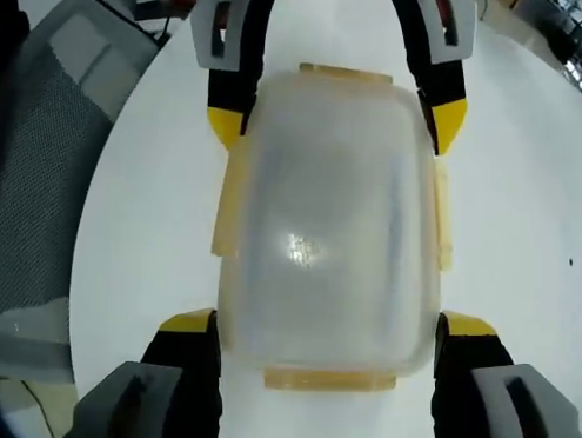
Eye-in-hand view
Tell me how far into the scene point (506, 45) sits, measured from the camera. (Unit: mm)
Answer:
around 267 mm
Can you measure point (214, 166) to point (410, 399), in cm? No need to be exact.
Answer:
around 25 cm
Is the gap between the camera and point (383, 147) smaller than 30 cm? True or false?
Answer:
true
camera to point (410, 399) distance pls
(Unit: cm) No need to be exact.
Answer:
around 15 cm
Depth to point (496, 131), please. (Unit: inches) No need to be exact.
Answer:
around 8 in
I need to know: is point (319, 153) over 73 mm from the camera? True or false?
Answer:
true
